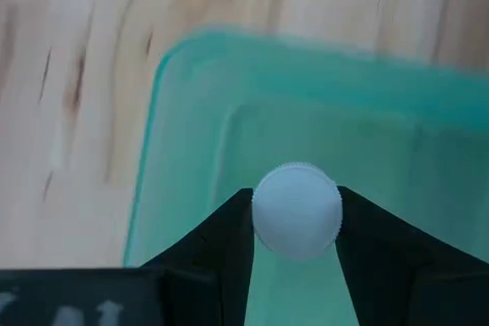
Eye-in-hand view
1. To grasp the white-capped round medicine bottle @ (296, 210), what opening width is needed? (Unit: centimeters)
The white-capped round medicine bottle @ (296, 210): about 2.5 cm.
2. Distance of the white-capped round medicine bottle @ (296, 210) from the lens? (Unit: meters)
It's about 0.089 m away.
